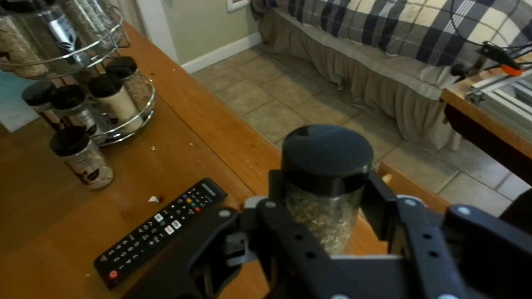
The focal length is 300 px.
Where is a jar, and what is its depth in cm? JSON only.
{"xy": [72, 145], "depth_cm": 37.8}
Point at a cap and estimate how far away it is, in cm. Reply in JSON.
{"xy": [327, 152], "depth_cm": 14.3}
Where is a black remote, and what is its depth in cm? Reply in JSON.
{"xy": [150, 237], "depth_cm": 35.7}
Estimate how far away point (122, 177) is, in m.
0.45
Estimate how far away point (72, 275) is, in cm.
35.7
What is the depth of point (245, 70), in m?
2.20
